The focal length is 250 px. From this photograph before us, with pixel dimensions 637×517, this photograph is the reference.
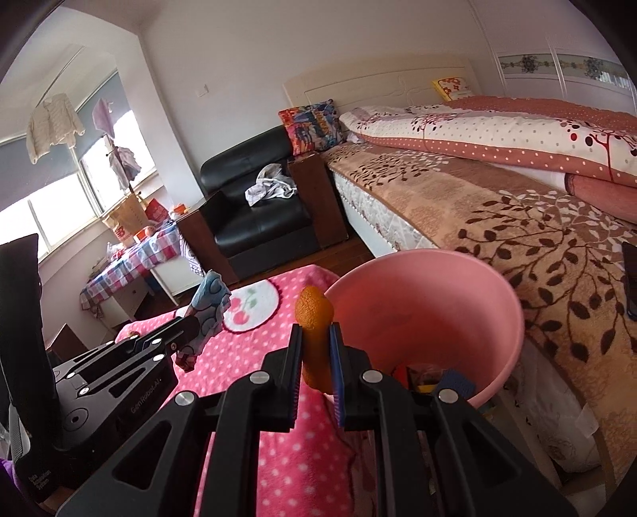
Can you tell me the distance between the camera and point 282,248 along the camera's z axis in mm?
1413

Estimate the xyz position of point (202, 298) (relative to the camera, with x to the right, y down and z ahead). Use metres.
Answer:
(-0.094, 0.023, 0.185)

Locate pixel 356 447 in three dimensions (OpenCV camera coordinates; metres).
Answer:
(0.048, 0.213, 0.235)

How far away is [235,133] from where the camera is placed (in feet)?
5.395

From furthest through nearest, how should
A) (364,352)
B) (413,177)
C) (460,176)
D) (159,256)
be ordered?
(159,256), (413,177), (460,176), (364,352)

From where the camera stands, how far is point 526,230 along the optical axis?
0.256 metres

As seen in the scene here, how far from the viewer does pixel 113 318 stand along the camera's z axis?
5.096 feet

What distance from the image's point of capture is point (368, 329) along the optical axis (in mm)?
346

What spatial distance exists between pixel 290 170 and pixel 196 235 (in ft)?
2.151

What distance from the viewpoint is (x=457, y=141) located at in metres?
0.514

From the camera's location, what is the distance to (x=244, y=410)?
0.063 metres

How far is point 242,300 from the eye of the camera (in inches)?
15.74

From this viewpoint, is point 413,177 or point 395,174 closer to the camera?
point 413,177

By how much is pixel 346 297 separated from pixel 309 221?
1.076 m

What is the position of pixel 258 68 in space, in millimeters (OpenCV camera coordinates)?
(-454, -1567, 1390)

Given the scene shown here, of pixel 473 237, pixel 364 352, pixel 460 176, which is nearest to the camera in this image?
pixel 364 352

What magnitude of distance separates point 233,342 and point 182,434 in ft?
0.993

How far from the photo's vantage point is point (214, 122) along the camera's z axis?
1.573 meters

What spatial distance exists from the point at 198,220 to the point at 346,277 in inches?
48.10

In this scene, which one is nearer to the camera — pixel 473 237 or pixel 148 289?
pixel 473 237

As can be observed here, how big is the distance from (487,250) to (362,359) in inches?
11.82

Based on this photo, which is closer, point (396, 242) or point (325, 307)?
point (325, 307)

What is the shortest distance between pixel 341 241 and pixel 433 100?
4.935 feet
